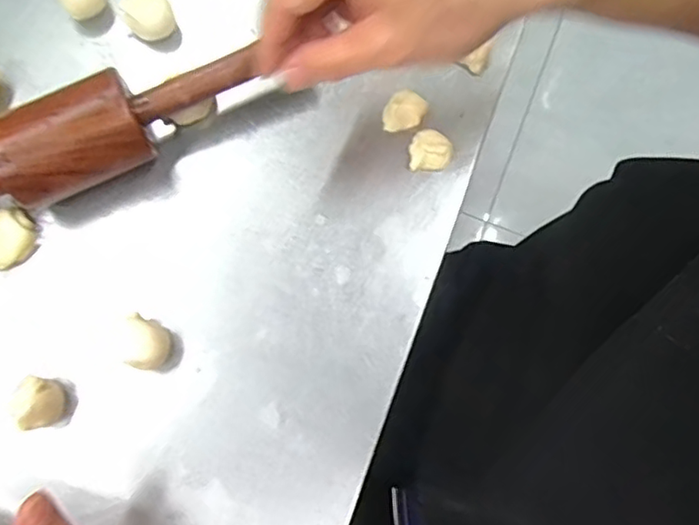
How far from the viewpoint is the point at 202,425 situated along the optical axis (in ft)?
1.224

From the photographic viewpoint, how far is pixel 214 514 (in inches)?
14.21

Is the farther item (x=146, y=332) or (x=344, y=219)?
(x=344, y=219)

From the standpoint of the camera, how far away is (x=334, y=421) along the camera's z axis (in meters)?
0.372

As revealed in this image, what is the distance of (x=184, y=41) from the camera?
0.435m

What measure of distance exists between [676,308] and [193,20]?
1.213ft

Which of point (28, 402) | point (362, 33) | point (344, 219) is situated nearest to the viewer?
point (362, 33)

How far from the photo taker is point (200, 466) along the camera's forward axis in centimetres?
36.8

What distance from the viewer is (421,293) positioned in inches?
15.39

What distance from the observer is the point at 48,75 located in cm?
41.7

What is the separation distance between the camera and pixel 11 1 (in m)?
0.428

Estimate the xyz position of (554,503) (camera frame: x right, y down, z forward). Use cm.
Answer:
(10.0, 11.8, 29.9)

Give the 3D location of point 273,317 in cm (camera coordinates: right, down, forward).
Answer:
(-5.0, 3.6, 38.5)

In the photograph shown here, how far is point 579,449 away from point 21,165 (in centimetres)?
34.3

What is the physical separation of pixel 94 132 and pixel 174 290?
0.115m

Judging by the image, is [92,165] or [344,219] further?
[344,219]

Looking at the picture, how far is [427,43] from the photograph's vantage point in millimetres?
280

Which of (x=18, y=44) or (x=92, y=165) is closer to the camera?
(x=92, y=165)

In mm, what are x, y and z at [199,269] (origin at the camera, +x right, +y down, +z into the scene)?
(-102, 4, 399)

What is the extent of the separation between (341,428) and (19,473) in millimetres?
206

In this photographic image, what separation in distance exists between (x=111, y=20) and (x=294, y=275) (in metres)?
0.241

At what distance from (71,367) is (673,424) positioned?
359 millimetres

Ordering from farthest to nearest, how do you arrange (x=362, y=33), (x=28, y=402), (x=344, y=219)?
(x=344, y=219) → (x=28, y=402) → (x=362, y=33)
